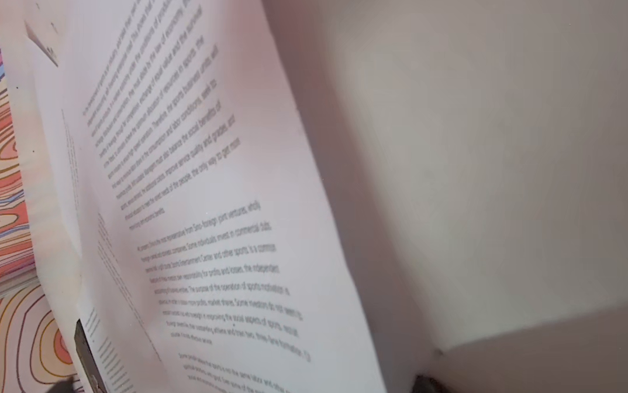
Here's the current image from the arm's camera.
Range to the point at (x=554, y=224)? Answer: The depth is 7.1 cm.
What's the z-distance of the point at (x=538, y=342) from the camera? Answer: About 7.9 cm from the camera.
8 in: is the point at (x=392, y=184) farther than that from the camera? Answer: nope
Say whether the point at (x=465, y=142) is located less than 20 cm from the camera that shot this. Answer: yep
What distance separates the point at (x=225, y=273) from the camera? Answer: It's 15.0 cm away.
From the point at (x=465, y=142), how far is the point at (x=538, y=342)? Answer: It comes to 3.6 cm.
